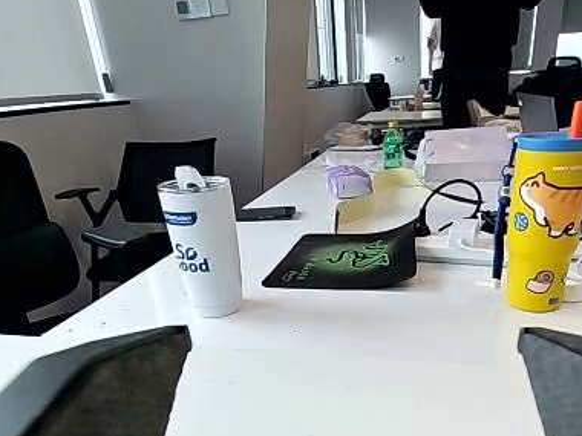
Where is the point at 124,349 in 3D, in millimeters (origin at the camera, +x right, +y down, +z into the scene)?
(-26, 21, 75)

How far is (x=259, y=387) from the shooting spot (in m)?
0.450

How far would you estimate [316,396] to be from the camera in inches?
16.62

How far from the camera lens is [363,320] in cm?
56.7

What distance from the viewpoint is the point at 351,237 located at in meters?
0.901

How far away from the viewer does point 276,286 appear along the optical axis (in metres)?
0.704

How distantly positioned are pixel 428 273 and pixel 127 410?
677 mm

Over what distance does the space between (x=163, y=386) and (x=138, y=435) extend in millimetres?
11

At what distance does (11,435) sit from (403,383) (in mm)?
421

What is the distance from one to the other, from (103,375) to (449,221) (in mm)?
956

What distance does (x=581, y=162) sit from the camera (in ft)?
1.612

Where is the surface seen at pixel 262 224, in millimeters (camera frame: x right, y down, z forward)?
(-62, 16, 1066)

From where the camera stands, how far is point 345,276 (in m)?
0.719

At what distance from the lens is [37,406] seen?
61 millimetres

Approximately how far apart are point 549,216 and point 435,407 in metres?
0.269

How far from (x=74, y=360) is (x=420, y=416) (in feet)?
1.215

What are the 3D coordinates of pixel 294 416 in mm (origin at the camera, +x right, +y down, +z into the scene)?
(2, 179, 397)

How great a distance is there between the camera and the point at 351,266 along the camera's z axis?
0.755m
